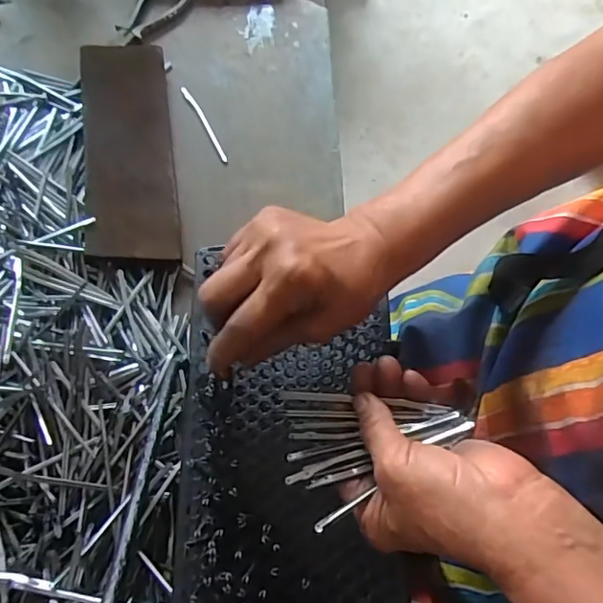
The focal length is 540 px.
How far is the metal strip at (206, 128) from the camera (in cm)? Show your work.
Edges: (182, 86), (227, 164)
Actual span: about 9.4 cm
Apparent span = sqrt((227 - 182)^2 + (164 - 86)^2) = 90 px
Distance from the camera = focal length * actual span / apparent span = 540 * 9.4 / 90 = 56.4 cm
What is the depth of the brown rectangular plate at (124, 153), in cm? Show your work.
Edges: (127, 46), (133, 258)
Actual span: about 21.1 cm
Apparent span = sqrt((133 - 127)^2 + (258 - 46)^2) = 212 px
Distance from the camera = focal length * actual span / apparent span = 540 * 21.1 / 212 = 53.7 cm
